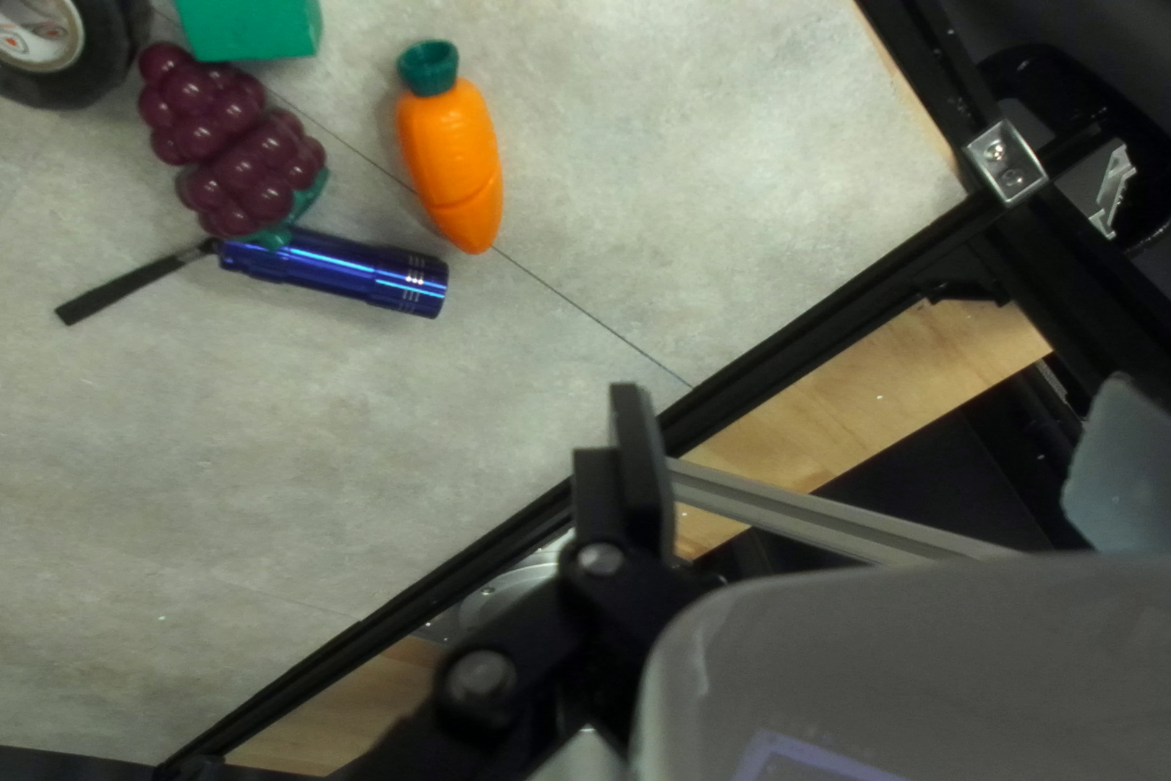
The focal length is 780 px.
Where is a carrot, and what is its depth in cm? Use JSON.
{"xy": [447, 137], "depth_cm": 26.6}
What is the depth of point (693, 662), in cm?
7.5
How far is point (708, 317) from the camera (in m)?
0.388
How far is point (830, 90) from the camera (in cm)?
30.7
